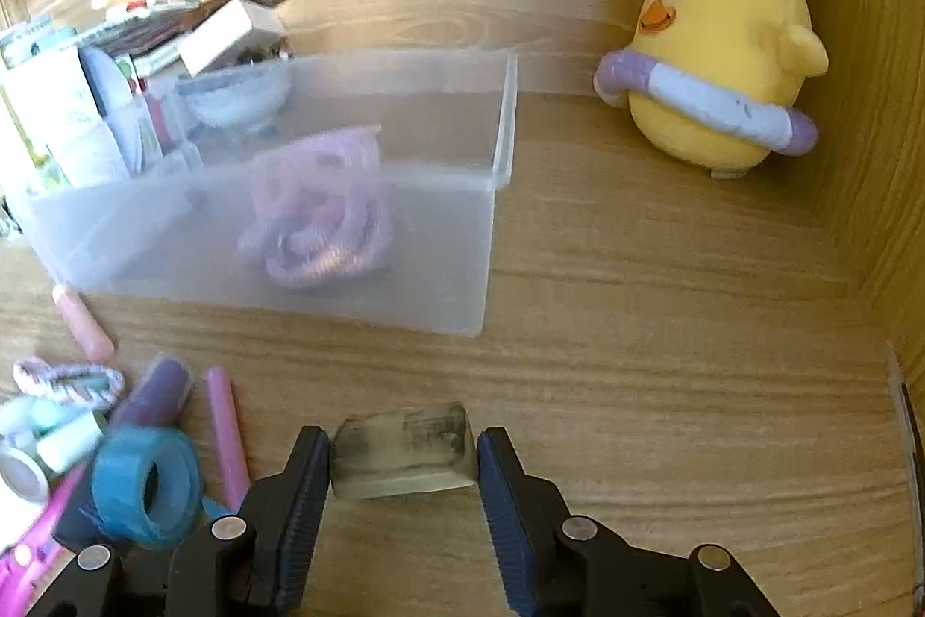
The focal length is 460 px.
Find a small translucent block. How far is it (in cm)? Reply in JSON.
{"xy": [404, 450], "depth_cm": 11.6}
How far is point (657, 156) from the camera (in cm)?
27.6
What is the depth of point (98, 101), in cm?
28.1
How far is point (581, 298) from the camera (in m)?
0.19
